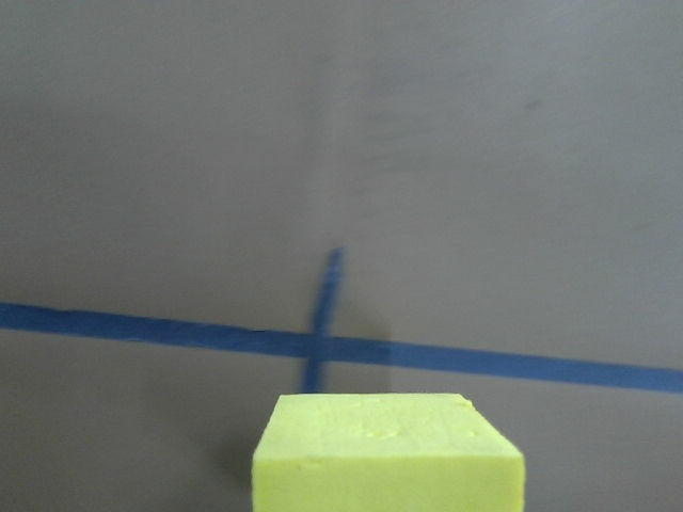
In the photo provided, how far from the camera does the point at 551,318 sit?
0.211 meters

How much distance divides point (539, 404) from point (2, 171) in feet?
0.771

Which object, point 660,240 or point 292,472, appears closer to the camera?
point 292,472

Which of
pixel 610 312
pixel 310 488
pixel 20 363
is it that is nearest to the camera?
pixel 310 488

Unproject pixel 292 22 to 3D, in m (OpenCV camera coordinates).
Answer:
(-0.020, -0.098, 0.205)

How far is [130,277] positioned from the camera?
0.636 feet

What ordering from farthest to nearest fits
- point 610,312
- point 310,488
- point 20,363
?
point 610,312 > point 20,363 > point 310,488

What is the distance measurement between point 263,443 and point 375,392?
0.289 feet

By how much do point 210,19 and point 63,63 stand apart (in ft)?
0.198

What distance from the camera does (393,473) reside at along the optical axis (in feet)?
0.370

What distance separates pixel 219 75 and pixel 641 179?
0.188 metres

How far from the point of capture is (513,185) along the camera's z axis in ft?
0.698

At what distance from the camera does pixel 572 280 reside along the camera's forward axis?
214 mm

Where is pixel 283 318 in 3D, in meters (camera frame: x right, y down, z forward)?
(-0.024, 0.024, 0.199)

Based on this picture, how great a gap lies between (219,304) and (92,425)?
6.6 centimetres

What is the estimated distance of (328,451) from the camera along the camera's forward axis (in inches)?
4.55

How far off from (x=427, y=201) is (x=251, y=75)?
0.089m

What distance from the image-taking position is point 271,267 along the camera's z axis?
20.0 centimetres

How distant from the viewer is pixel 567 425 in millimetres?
210

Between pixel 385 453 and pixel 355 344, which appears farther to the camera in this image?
pixel 355 344

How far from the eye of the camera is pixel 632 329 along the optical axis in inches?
8.48

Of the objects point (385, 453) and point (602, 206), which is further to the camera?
point (602, 206)

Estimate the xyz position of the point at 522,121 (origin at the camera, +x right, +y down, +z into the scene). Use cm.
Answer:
(7.8, -6.0, 21.5)
